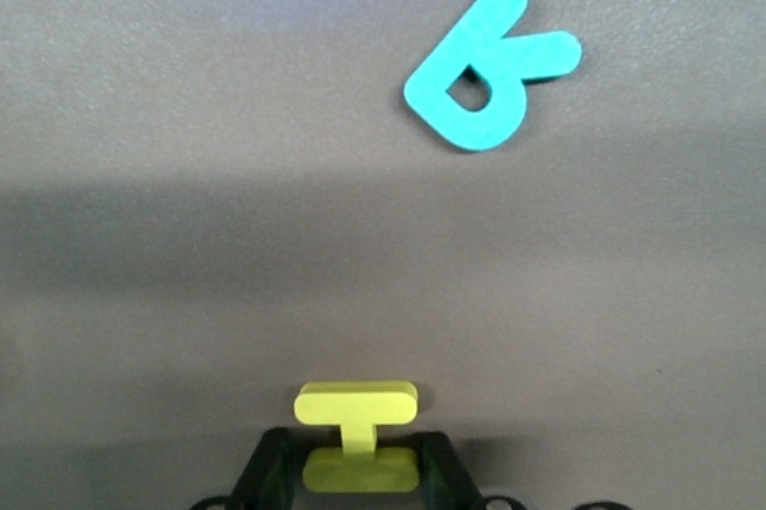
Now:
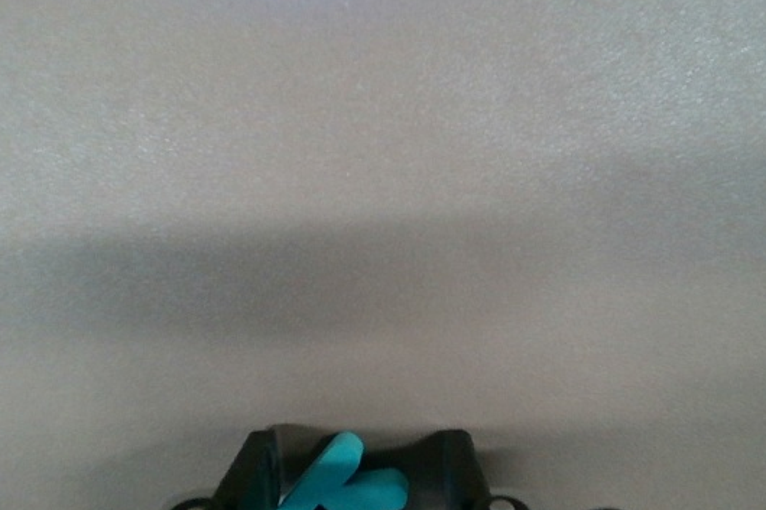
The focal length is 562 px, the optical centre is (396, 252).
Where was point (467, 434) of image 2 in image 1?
on the gripper
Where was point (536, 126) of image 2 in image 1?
out of view
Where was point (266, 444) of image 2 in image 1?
on the gripper
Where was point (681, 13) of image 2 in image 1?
out of view
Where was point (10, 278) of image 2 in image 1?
out of view
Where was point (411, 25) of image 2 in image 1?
out of view
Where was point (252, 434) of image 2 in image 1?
on the gripper
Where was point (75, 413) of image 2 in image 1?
out of view
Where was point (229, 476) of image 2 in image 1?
on the gripper
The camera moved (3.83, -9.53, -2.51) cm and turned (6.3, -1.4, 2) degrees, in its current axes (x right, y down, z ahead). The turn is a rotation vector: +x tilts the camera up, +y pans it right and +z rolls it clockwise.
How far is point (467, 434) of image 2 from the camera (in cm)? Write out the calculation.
Match in image 1: it moves with the camera, so can't triangulate
Estimated depth ≈ 15.1 cm
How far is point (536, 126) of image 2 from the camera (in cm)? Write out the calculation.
Match in image 1: out of view, so can't triangulate
Estimated depth ≈ 14.1 cm
